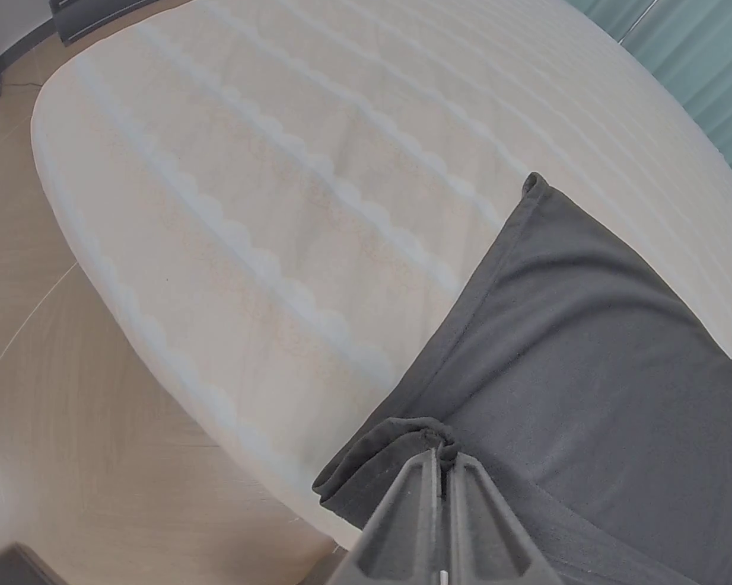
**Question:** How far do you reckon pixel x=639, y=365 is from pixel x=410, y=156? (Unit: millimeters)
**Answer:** Approximately 275 millimeters.

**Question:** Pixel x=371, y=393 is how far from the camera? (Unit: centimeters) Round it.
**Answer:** It's roughly 17 centimeters from the lens.

